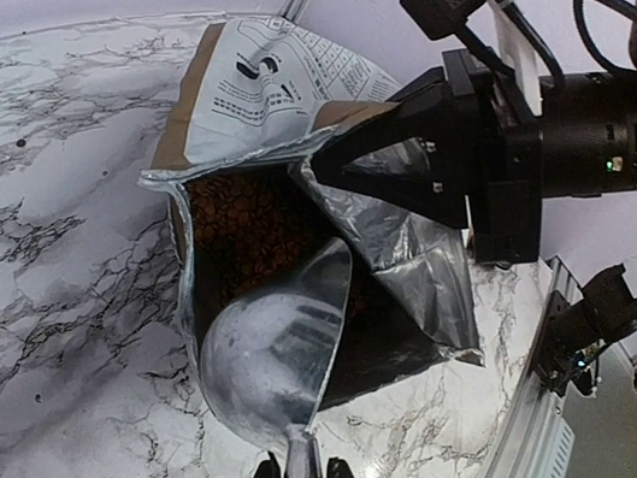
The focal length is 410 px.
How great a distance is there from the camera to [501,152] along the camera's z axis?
13.6cm

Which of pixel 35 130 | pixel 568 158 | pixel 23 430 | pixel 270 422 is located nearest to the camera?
pixel 270 422

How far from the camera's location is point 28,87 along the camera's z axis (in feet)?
1.098

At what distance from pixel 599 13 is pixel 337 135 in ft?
2.008

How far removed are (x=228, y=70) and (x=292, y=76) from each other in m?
0.044

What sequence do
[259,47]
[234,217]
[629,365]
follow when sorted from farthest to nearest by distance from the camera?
[629,365] > [234,217] > [259,47]

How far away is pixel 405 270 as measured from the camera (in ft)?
0.711

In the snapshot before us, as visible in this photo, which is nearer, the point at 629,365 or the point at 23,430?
the point at 23,430

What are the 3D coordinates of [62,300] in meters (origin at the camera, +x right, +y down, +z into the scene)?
(-0.176, 0.040, 0.239)

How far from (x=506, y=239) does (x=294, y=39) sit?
0.202m

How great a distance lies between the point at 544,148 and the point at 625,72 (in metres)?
0.057

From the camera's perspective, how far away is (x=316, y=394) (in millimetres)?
102

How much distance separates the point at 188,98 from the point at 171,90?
0.262m

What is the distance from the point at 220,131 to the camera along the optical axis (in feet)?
0.664

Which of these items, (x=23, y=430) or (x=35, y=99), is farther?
(x=35, y=99)

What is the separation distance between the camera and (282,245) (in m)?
0.297

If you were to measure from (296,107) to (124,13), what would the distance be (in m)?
0.478

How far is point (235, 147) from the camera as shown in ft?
0.647

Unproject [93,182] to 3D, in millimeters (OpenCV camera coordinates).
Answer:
(-191, -51, 308)

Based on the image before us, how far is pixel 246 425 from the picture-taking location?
107 millimetres

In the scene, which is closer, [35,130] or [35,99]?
[35,130]

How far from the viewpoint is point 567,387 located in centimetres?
45.1

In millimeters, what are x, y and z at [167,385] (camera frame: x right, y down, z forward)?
(-99, 96, 242)
